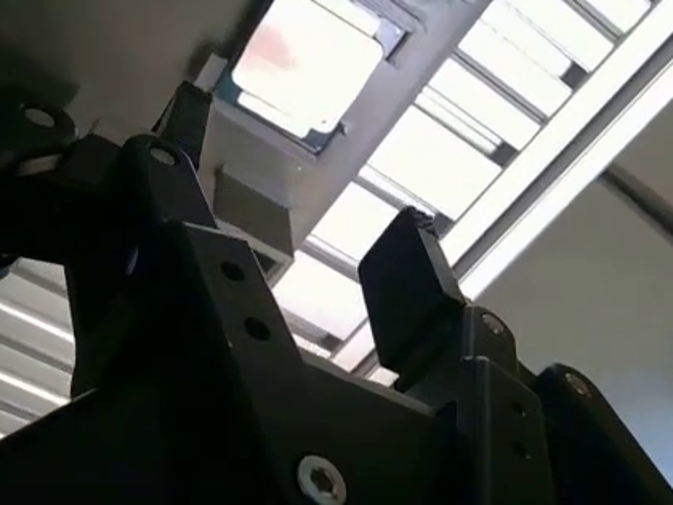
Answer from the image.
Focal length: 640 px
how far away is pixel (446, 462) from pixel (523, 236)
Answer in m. 0.215
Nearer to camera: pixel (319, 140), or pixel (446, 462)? pixel (446, 462)
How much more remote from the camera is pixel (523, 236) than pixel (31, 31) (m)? 0.083
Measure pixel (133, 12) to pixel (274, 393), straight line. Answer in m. 0.179
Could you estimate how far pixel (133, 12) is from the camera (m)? 0.207
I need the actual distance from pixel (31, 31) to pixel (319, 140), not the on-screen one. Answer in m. 0.109
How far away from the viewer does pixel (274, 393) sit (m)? 0.071
